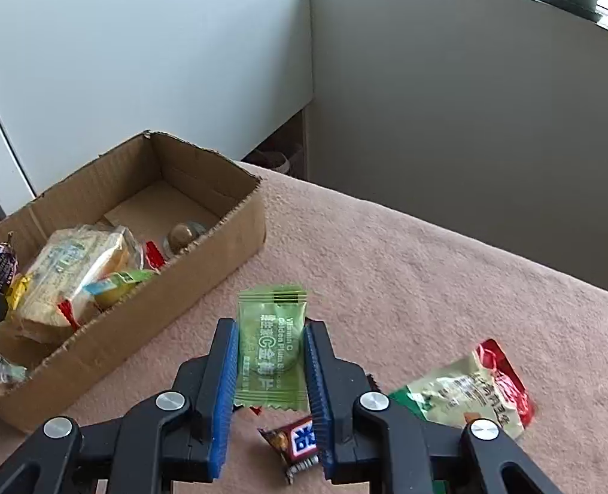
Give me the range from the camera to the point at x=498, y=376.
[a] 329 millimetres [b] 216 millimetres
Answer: [b] 216 millimetres
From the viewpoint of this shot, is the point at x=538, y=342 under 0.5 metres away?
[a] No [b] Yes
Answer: [b] Yes
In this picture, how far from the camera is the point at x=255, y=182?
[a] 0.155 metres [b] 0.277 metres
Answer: [b] 0.277 metres
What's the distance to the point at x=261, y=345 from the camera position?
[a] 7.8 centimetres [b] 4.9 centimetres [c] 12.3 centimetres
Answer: [c] 12.3 centimetres
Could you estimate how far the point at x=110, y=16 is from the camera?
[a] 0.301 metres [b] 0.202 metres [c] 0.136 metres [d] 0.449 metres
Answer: [a] 0.301 metres
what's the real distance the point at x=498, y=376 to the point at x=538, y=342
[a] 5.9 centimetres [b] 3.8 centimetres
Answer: [a] 5.9 centimetres
